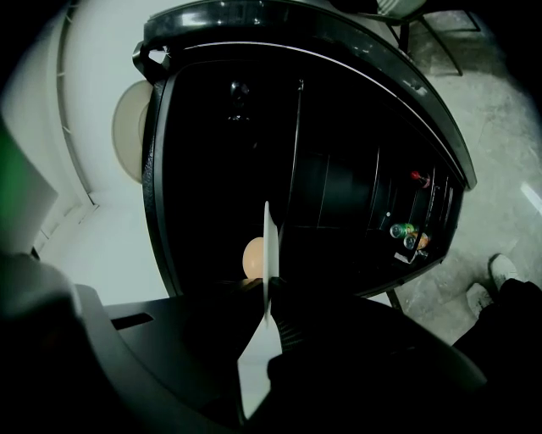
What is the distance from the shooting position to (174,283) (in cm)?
15.0

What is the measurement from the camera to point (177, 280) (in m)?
0.149

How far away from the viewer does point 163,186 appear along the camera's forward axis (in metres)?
0.116

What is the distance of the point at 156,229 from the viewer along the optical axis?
0.127 m

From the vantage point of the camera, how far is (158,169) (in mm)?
109

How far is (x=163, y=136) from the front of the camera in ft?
0.328

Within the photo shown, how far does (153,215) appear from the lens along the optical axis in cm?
12.2

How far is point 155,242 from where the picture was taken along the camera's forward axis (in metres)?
0.132
